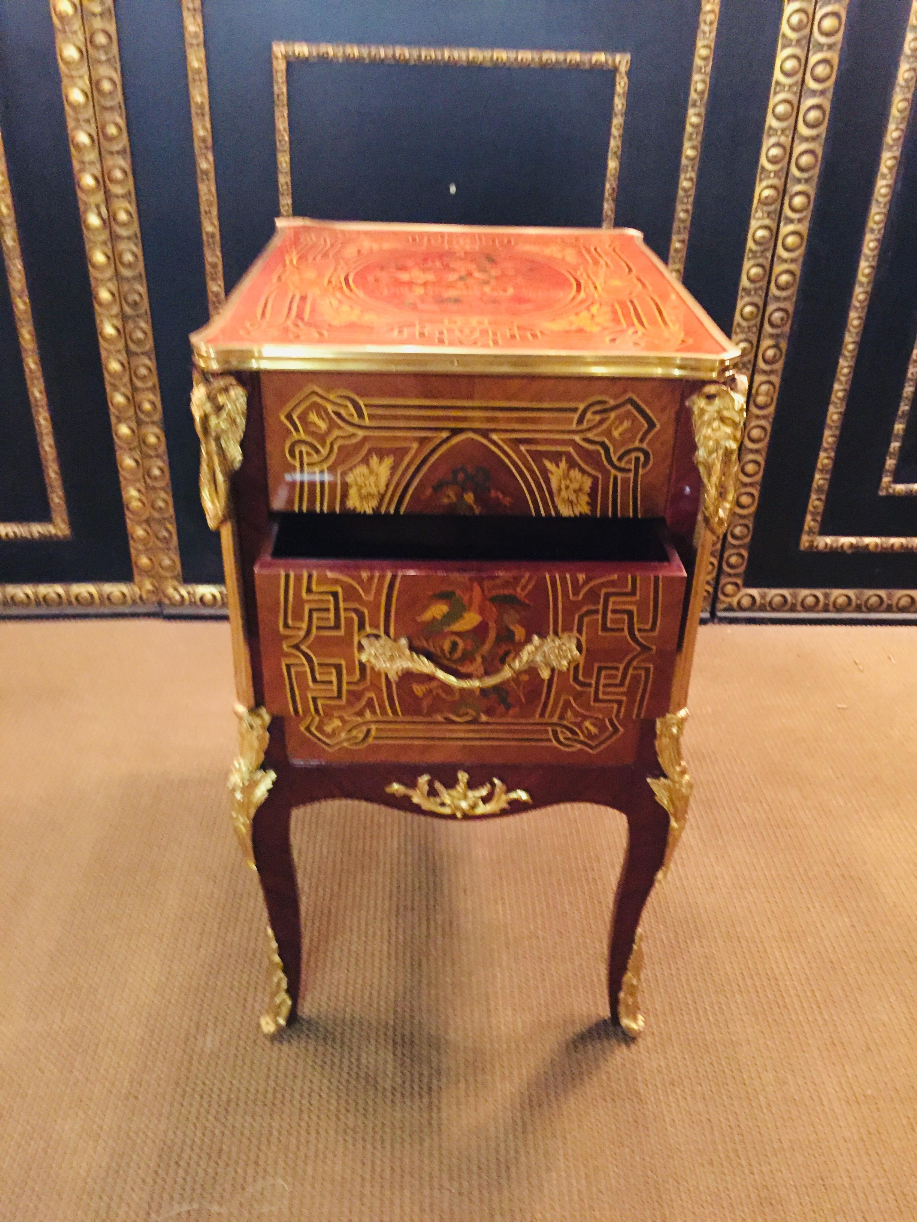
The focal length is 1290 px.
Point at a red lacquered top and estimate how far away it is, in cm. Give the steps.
Location: (462, 303)
Opposite edges: (227, 300), (716, 325)
Size in the image = √((716 - 227)² + (325 - 300)²) = 490 px
Physical size ≈ 43.3 cm
Depth = focal length × physical size / size in the image = 1290 × 43.3 / 490 = 114.0 cm
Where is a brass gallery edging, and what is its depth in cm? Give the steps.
Location: (459, 363)
Opposite edges: (194, 356), (730, 367)
Size in the image = √((730 - 194)² + (367 - 356)²) = 536 px
Physical size ≈ 42.3 cm
Depth = focal length × physical size / size in the image = 1290 × 42.3 / 536 = 101.8 cm
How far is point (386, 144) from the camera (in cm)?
168.3
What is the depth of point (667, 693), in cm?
111.0
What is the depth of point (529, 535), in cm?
121.3
